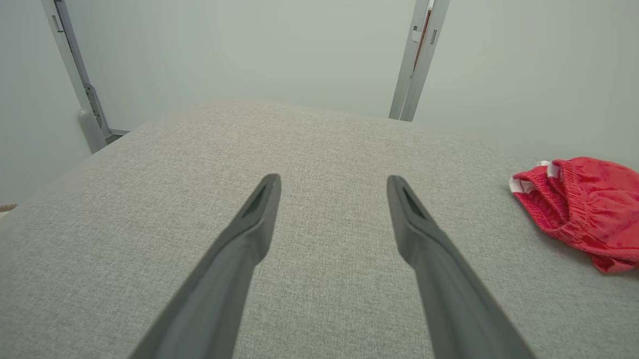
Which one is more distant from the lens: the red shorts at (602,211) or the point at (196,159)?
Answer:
The point at (196,159)
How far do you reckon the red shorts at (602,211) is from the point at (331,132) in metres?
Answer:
Around 0.313 meters
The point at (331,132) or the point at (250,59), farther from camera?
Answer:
The point at (250,59)
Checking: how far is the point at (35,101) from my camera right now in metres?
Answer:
Around 0.536 meters
